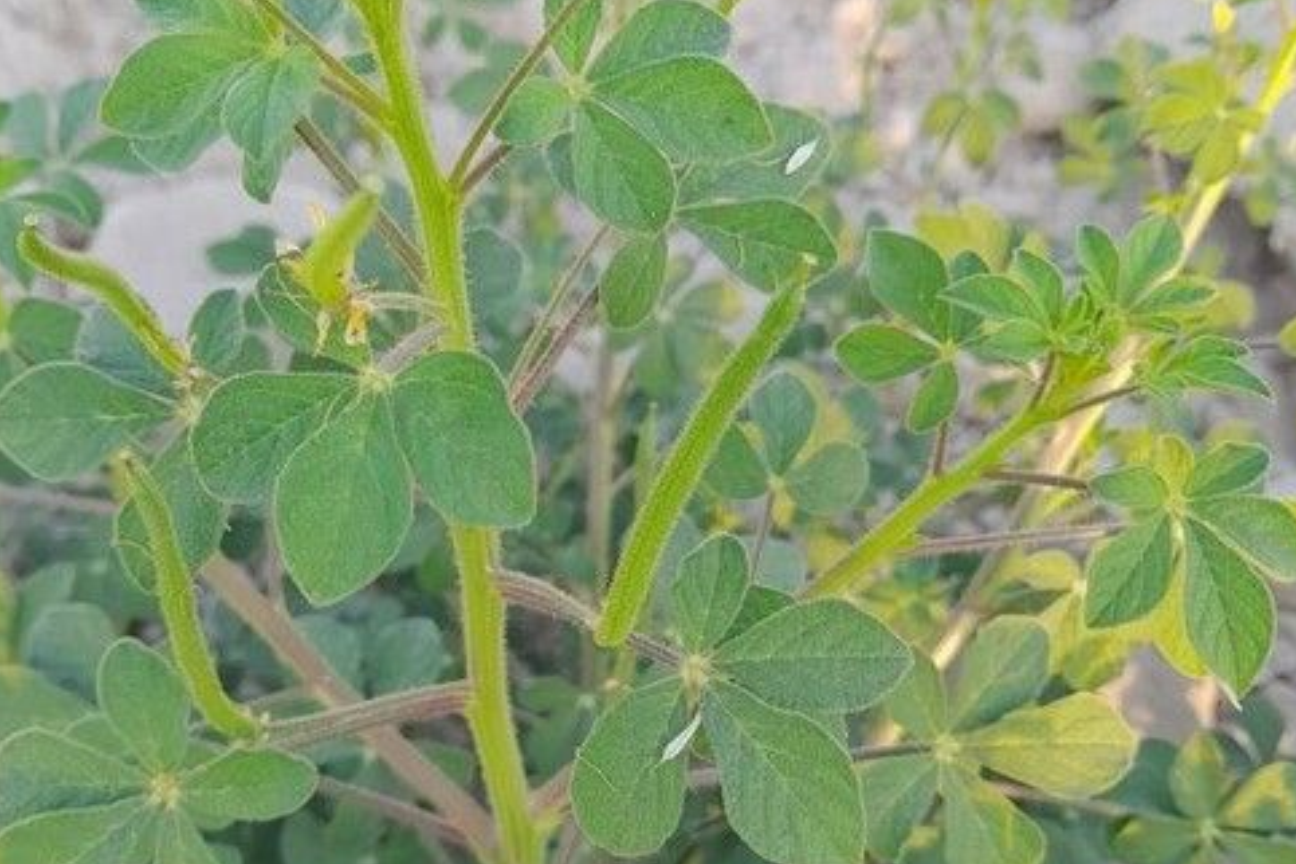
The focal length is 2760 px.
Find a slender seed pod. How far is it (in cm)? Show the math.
Location: (690, 465)
Endpoints: (597, 642), (798, 275)
Size in the image = √((798 − 597)² + (642 − 275)²) = 418 px
Physical size ≈ 6.3 cm
Depth = focal length × physical size / size in the image = 2760 × 6.3 / 418 = 41.6 cm
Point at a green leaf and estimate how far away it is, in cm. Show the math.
Location: (344, 503)
Endpoints: (317, 605), (371, 393)
Size in the image = √((371 − 317)² + (605 − 393)²) = 219 px
Physical size ≈ 3.2 cm
Depth = focal length × physical size / size in the image = 2760 × 3.2 / 219 = 40.3 cm
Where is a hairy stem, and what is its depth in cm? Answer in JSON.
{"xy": [484, 618], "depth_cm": 45.4}
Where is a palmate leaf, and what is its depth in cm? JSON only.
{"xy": [124, 827], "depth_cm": 45.3}
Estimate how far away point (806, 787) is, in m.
0.424
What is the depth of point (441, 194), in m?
0.413
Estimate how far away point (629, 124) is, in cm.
42.1
